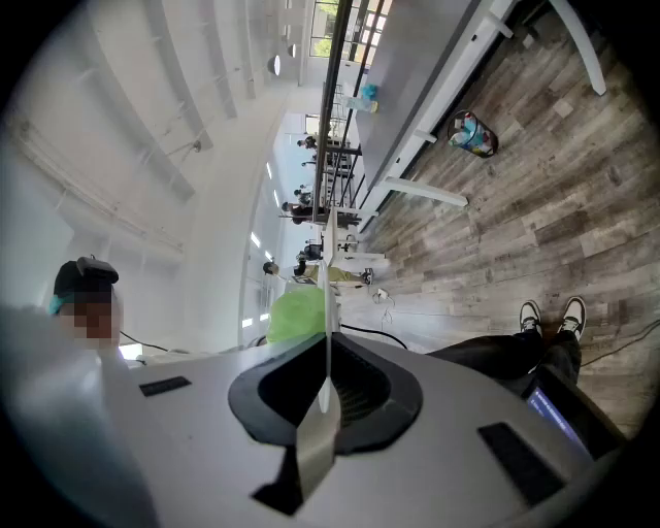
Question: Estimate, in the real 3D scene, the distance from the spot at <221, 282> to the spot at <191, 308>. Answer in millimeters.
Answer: 679 millimeters.

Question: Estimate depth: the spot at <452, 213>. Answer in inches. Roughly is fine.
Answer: 35 inches.

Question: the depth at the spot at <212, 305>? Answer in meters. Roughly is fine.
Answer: 2.07 meters.

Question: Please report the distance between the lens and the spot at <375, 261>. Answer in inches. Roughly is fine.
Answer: 87 inches.

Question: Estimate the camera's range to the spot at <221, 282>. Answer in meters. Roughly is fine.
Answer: 2.18 meters.

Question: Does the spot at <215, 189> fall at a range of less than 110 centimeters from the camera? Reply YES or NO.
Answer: NO.

